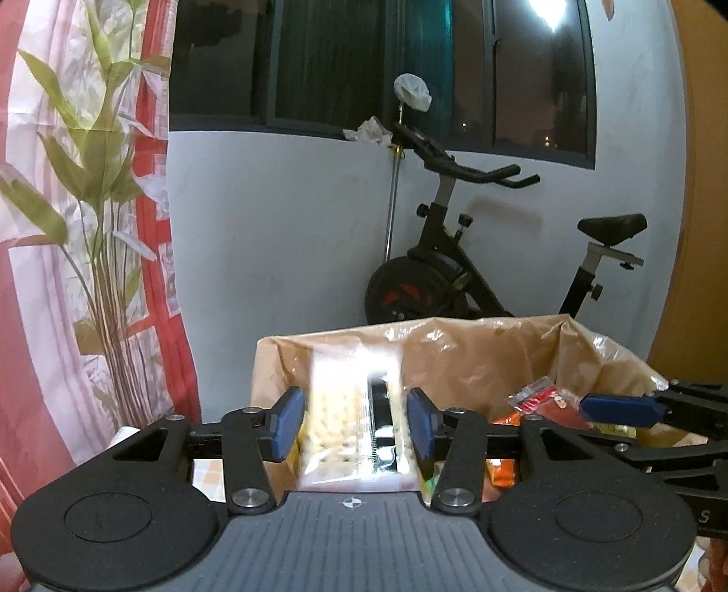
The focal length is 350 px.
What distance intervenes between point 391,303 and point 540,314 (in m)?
0.627

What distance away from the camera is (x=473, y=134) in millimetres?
1484

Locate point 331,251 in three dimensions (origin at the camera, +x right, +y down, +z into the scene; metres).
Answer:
(-0.132, -0.178, 1.396)

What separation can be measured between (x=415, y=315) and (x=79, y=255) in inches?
46.64

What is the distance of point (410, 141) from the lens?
3.853ft

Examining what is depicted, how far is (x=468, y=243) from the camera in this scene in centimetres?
147.9

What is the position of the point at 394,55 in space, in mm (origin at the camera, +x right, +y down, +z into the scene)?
(168, -1267, 1520)

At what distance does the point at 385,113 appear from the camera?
1.605 metres

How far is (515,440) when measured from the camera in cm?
8.4

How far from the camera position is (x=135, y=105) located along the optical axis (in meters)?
0.421

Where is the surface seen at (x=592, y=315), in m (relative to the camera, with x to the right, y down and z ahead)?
(0.897, 0.068, 1.160)

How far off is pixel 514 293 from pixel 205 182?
48.37 inches

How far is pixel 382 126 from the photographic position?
1521mm

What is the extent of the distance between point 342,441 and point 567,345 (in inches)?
11.21

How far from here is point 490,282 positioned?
4.738 feet

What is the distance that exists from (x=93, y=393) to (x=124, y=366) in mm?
89

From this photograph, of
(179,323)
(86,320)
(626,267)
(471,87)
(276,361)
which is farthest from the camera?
(471,87)

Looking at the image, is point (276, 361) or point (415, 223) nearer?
point (276, 361)

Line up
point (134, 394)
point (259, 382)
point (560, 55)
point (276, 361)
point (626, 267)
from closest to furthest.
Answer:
point (259, 382) → point (276, 361) → point (134, 394) → point (626, 267) → point (560, 55)

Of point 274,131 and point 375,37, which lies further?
point 375,37

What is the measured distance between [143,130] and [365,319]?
1317mm

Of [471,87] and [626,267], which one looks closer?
[626,267]

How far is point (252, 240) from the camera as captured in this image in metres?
1.092
